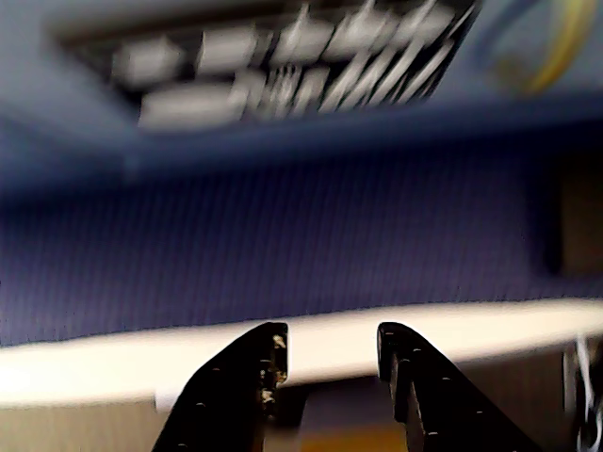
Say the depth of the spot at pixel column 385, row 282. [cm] ~41.6 cm
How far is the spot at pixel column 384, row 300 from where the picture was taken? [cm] ~41.4 cm
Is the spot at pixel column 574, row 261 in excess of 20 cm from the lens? Yep
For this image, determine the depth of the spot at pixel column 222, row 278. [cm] ~41.1 cm
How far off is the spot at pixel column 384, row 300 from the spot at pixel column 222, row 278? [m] ~0.109 m
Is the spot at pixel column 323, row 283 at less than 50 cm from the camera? Yep
